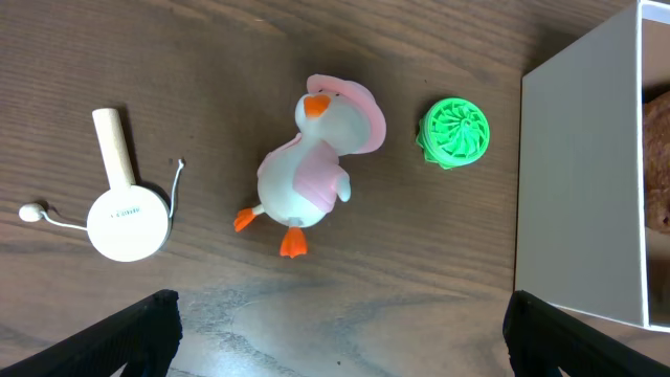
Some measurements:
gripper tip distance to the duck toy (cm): 12
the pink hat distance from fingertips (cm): 17
